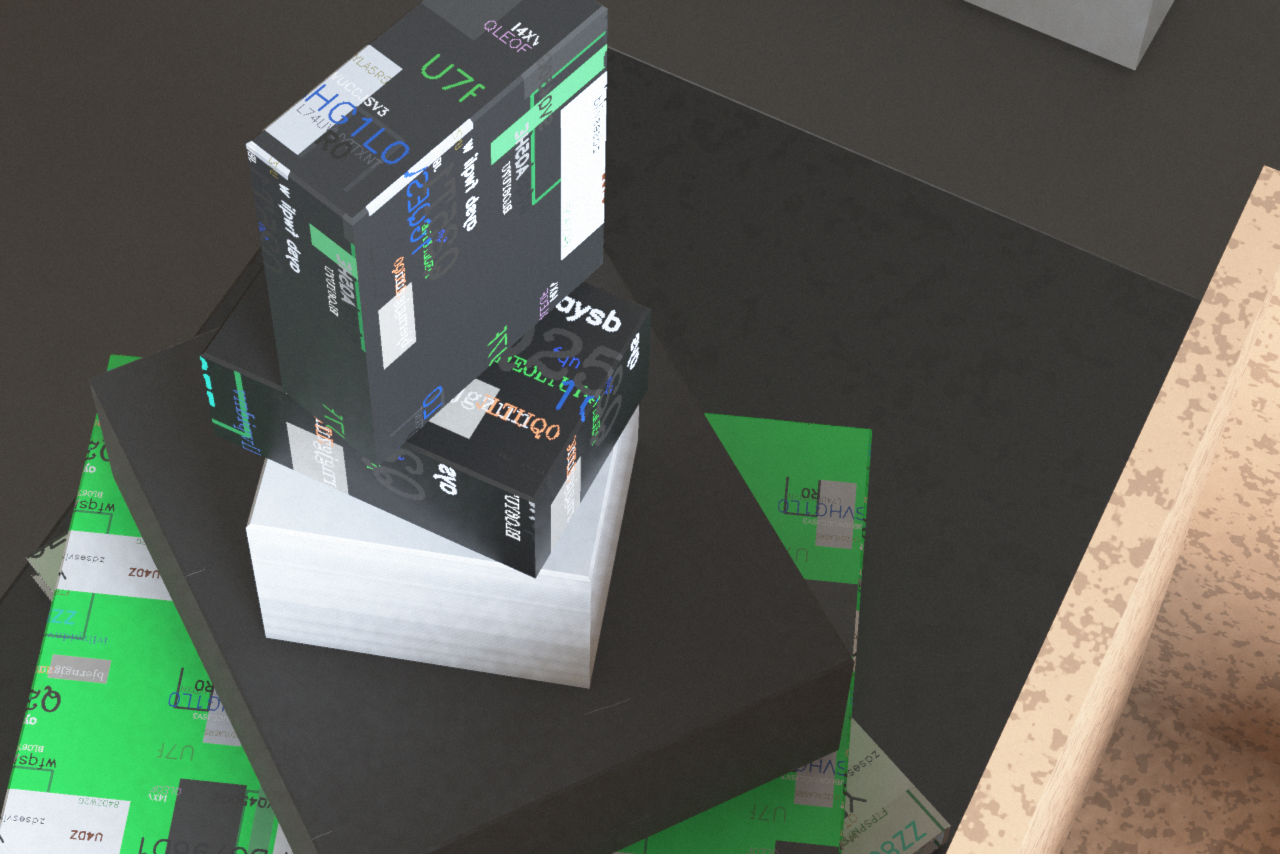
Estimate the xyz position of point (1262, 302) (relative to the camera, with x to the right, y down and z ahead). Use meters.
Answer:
(0.126, -0.025, 0.596)

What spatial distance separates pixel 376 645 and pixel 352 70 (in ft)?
0.567

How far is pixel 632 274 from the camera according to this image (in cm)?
86.5

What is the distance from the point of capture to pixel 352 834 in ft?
2.201

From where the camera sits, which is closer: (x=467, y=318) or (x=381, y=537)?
(x=467, y=318)

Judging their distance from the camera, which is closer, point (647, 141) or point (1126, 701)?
point (1126, 701)

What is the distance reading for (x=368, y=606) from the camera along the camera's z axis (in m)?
0.674

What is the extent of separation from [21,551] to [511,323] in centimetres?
128.1

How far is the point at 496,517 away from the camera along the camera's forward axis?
63.1 centimetres

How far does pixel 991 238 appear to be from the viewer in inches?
34.43

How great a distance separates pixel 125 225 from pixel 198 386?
1283 mm

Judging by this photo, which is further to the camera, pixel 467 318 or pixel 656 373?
pixel 656 373

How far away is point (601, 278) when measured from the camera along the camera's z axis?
75.4cm

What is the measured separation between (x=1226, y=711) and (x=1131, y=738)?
0.027 meters

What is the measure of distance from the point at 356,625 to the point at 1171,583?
20.5 centimetres

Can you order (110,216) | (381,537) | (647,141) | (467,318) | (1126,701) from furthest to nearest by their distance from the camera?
(110,216) → (647,141) → (1126,701) → (381,537) → (467,318)

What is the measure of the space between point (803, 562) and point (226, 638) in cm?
15.8

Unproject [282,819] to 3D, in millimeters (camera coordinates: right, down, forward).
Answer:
(-86, 95, 713)

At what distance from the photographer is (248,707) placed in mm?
688

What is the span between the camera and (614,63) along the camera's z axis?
2.974 feet

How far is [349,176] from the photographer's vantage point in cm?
55.2

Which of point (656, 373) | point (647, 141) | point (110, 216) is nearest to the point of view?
point (656, 373)

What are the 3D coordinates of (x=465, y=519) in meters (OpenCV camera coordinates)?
(-0.038, 0.020, 0.639)
